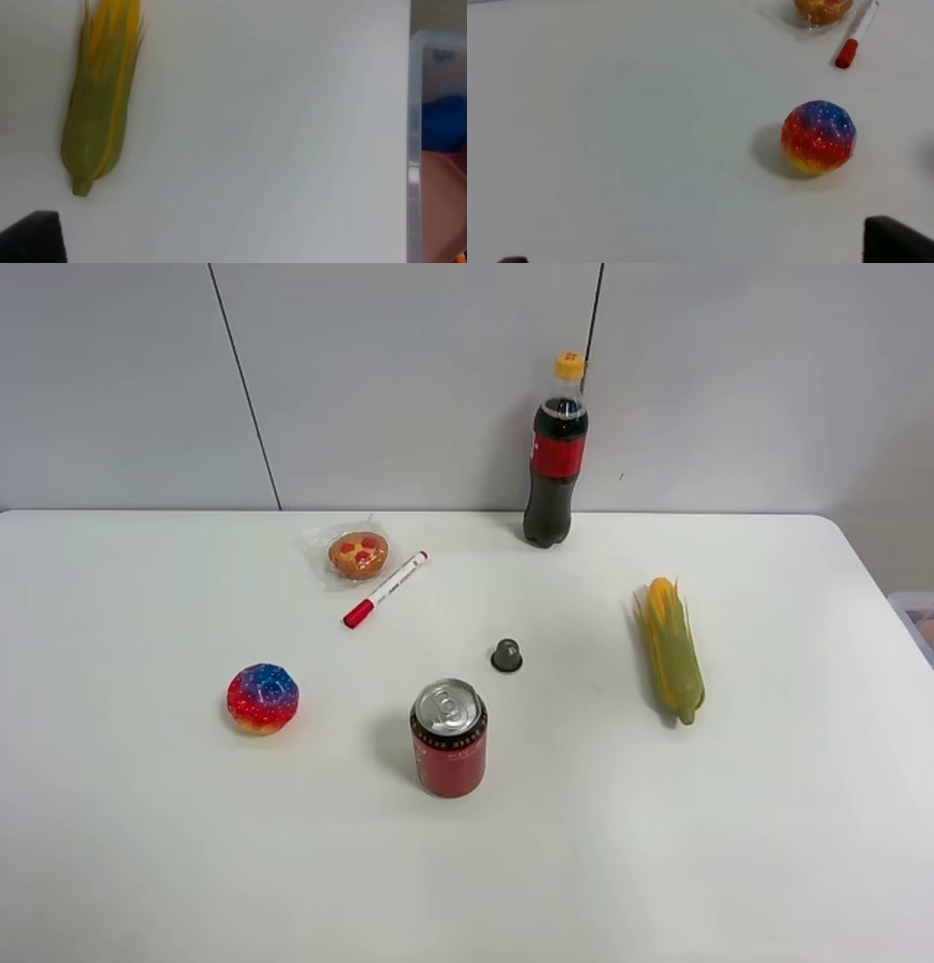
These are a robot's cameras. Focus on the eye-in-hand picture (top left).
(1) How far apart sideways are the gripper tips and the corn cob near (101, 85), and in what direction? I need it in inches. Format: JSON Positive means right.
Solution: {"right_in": -5.4}
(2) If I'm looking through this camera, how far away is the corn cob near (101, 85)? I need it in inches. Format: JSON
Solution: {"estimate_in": 16.6}
